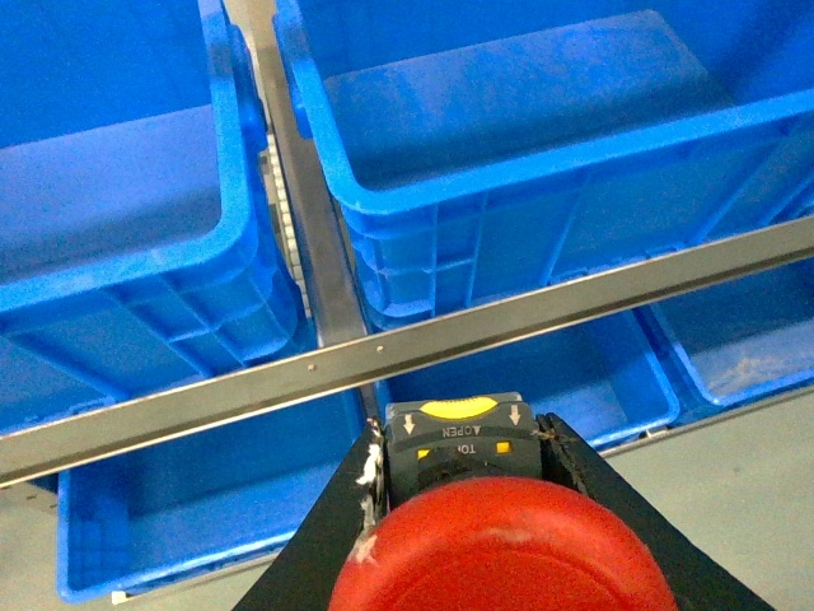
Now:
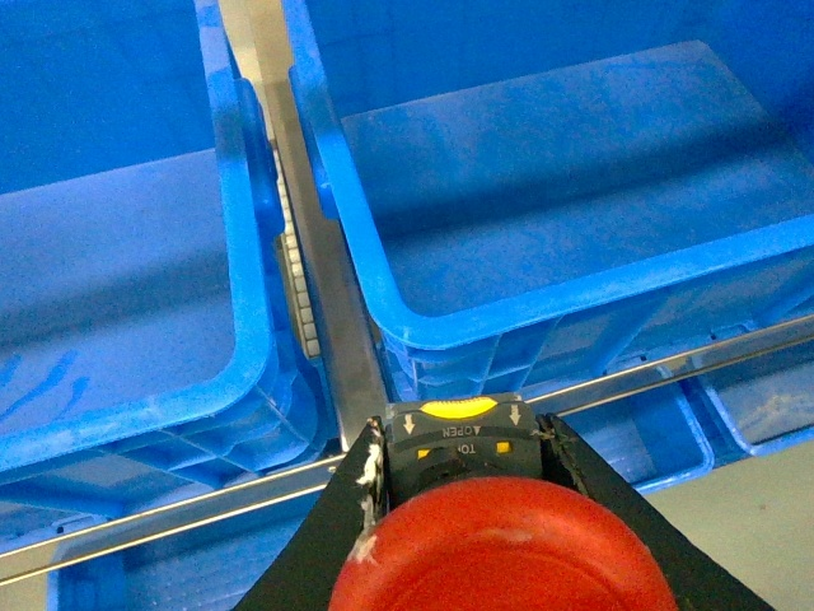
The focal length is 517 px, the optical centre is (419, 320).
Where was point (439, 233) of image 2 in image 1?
[410, 175]
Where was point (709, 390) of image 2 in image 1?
[676, 345]
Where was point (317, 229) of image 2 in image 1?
[301, 170]
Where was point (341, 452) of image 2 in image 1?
[319, 349]
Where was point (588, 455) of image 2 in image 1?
on the gripper
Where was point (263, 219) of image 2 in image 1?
[249, 134]
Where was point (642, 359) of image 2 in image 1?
[585, 275]
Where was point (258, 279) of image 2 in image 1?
[241, 167]
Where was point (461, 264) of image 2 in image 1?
hidden
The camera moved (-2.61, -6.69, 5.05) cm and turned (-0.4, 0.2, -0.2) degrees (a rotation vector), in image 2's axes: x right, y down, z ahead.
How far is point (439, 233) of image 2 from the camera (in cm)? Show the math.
Match in image 1: (410, 175)
Lens distortion: small
Corrected for the turn = (410, 175) rotated by (0.4, -0.2, 0.2) degrees = (409, 171)
Disparity in y = 171 - 233 = -62 px
Pixels from centre = 171 - 320 = -149 px
Depth = (focal length * move down - pixels from centre * move ahead) / disparity = (517 * (-6.69) - (-149) * 5.05) / (-62) = (-3458.73 - (-752.45)) / (-62) = -2706.28 / (-62) = 43.6 cm
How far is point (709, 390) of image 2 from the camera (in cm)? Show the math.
Match in image 1: (676, 345)
Lens distortion: small
Corrected for the turn = (676, 345) rotated by (0.4, -0.2, 0.2) degrees = (674, 342)
Disparity in y = 342 - 390 = -48 px
Pixels from centre = 342 - 320 = 22 px
Depth = (focal length * move down - pixels from centre * move ahead) / disparity = (517 * (-6.69) - 22 * 5.05) / (-48) = (-3458.73 - 111.1) / (-48) = -3569.83 / (-48) = 74.4 cm
